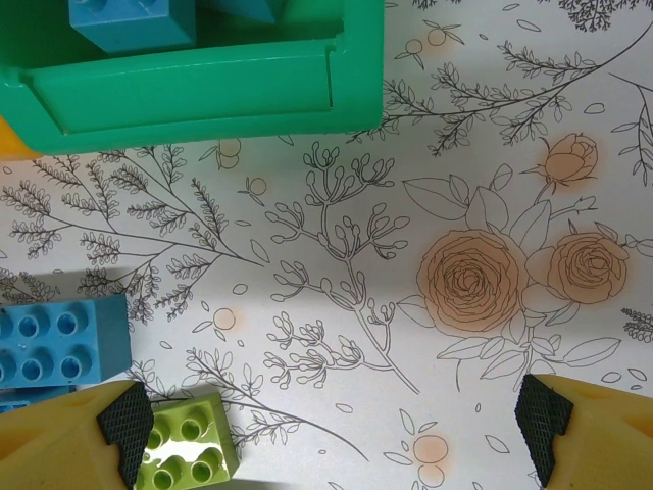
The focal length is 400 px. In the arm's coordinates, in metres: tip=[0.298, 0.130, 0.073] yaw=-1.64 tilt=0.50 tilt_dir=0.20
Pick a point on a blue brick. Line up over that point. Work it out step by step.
Blue brick: at (68, 342)
Spot straight below the gripper: (355, 344)
Error right in the image ≈ -0.106 m
Error up in the image ≈ 0.003 m
Image right, in the arm's axes = (cos(yaw), sin(yaw)) = (cos(-1.64), sin(-1.64)) = (-0.069, -0.998)
Image up, in the arm's axes = (-sin(yaw), cos(yaw)) = (0.998, -0.069)
Move = error right · image right + error up · image up = -0.106 · (-0.069, -0.998) + 0.003 · (0.998, -0.069) = (0.010, 0.106) m
Goal = tip + move = (0.298, 0.130) + (0.010, 0.106) = (0.308, 0.236) m
Length of the move = √(0.010² + 0.106²) = 0.106 m
Already lined up (within 0.02 m)? 0.106 ≥ 0.02, so no
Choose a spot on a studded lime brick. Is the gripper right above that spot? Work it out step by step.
Studded lime brick: at (189, 451)
Spot straight below the gripper: (355, 344)
Error right in the image ≈ -0.064 m
Error up in the image ≈ -0.041 m
Image right, in the arm's axes = (cos(yaw), sin(yaw)) = (cos(-1.64), sin(-1.64)) = (-0.069, -0.998)
Image up, in the arm's axes = (-sin(yaw), cos(yaw)) = (0.998, -0.069)
Move = error right · image right + error up · image up = -0.064 · (-0.069, -0.998) + (-0.041) · (0.998, -0.069) = (-0.037, 0.067) m
Goal = tip + move = (0.298, 0.130) + (-0.037, 0.067) = (0.261, 0.197) m
Length of the move = √((-0.037)² + 0.067²) = 0.077 m
Lined up (within 0.02 m)? 0.077 ≥ 0.02, so no
